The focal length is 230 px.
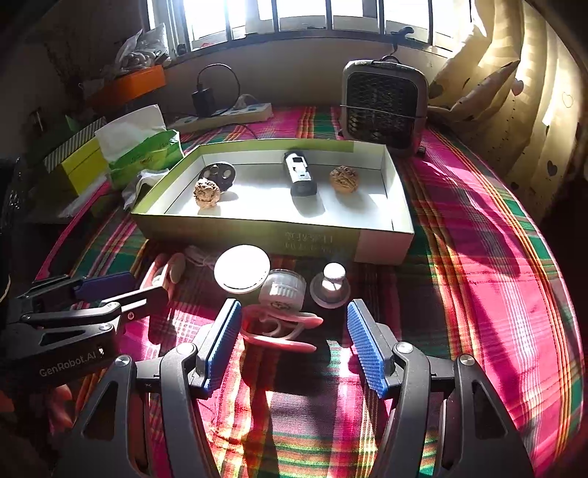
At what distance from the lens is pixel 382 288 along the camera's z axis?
0.487 ft

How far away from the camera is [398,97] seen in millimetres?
210

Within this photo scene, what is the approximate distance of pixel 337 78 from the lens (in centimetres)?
45.8

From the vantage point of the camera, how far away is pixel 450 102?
357 millimetres

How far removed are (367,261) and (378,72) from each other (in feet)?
0.768

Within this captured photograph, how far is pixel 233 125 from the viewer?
0.417 meters

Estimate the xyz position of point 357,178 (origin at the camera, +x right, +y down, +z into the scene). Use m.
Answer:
(0.063, -0.067, 0.206)

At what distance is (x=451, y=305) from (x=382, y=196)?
4.99 inches

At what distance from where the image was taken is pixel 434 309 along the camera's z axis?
0.132 meters

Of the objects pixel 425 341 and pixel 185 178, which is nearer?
pixel 425 341

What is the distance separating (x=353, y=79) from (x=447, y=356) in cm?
30.8

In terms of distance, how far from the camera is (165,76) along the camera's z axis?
18.48 inches

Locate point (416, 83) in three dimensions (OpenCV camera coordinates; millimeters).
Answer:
(148, -194, 186)

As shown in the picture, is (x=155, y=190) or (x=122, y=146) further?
(x=122, y=146)

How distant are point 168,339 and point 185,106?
69.4cm

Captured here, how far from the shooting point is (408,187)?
0.226m

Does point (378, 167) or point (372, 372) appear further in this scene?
point (378, 167)

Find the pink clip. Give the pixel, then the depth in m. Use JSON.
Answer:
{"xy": [279, 327], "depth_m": 0.125}
